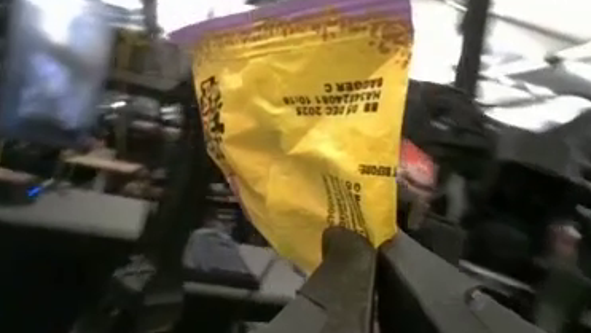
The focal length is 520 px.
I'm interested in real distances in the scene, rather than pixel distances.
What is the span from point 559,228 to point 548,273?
3.2 centimetres

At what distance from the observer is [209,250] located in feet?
3.902

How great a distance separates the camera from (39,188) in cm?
110.1

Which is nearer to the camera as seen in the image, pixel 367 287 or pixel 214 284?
pixel 367 287

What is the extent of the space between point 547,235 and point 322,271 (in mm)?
272

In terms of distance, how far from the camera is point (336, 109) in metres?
0.105

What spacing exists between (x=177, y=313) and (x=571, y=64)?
449.9cm

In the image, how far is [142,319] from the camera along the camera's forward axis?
54.8 cm

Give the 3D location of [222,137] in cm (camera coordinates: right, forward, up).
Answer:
(-1.7, 12.3, 0.7)

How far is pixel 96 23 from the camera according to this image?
129.2cm

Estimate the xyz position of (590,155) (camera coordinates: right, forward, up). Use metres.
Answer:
(0.199, 0.337, 0.008)

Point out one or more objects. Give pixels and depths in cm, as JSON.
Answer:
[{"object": "yellow packet", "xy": [308, 133], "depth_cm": 10.8}]

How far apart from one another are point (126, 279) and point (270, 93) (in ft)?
1.579

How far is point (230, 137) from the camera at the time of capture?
0.397 feet

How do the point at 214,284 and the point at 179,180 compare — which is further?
the point at 214,284

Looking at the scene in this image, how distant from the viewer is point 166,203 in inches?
21.61

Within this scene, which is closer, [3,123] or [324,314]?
[324,314]

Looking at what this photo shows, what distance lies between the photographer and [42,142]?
1.061m
